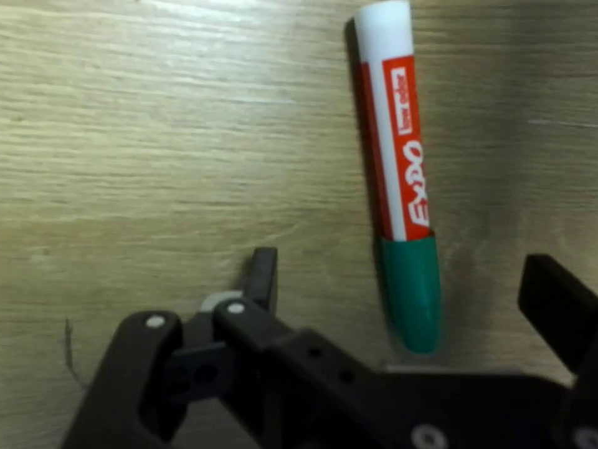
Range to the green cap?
Looks like 17.3 cm.
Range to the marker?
Looks like 14.8 cm.
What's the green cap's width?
The green cap: about 2.1 cm.
